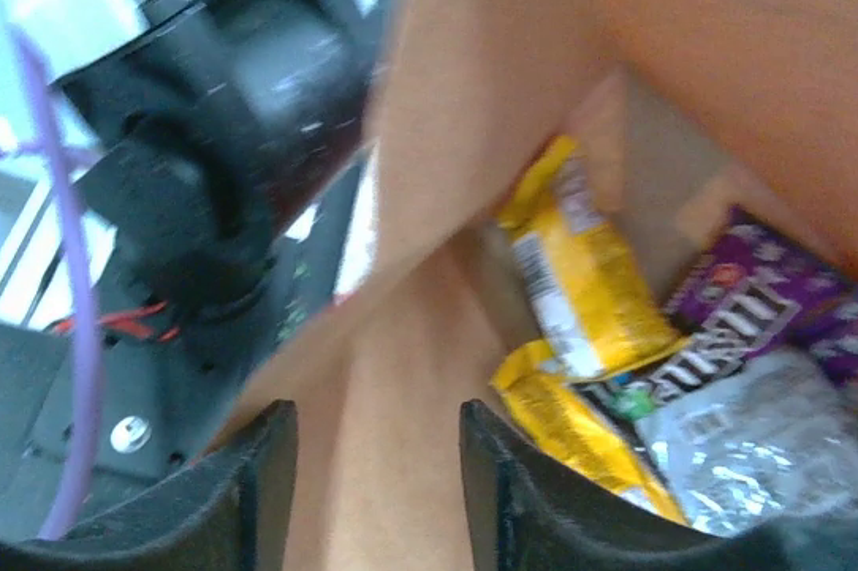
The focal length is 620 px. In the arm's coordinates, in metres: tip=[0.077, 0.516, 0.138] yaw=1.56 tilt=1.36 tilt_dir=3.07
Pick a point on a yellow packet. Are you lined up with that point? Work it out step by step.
Yellow packet: pixel (602, 321)
Going straight down, the gripper lands at: (301, 513)
Error right in the image ≈ 0.133 m
Error up in the image ≈ 0.089 m
Image right, in the arm's axes = (cos(yaw), sin(yaw)) = (cos(1.56), sin(1.56)) = (0.011, 1.000)
Image up, in the arm's axes = (-sin(yaw), cos(yaw)) = (-1.000, 0.011)
Move = error right × image right + error up × image up = 0.133 × (0.011, 1.000) + 0.089 × (-1.000, 0.011) = (-0.088, 0.134) m
New position = tip + move = (0.077, 0.516) + (-0.088, 0.134) = (-0.011, 0.650) m
Distance to move = √((-0.088)² + 0.134²) = 0.160 m
Lined up (within 0.02 m)? 0.160 ≥ 0.02, so no
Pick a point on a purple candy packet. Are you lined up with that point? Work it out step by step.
Purple candy packet: pixel (754, 279)
Going straight down, the gripper lands at: (301, 513)
Error right in the image ≈ 0.195 m
Error up in the image ≈ 0.102 m
Image right, in the arm's axes = (cos(yaw), sin(yaw)) = (cos(1.56), sin(1.56)) = (0.011, 1.000)
Image up, in the arm's axes = (-sin(yaw), cos(yaw)) = (-1.000, 0.011)
Move = error right × image right + error up × image up = 0.195 × (0.011, 1.000) + 0.102 × (-1.000, 0.011) = (-0.100, 0.196) m
New position = tip + move = (0.077, 0.516) + (-0.100, 0.196) = (-0.023, 0.712) m
Distance to move = √((-0.100)² + 0.196²) = 0.220 m
Lined up (within 0.02 m)? 0.220 ≥ 0.02, so no
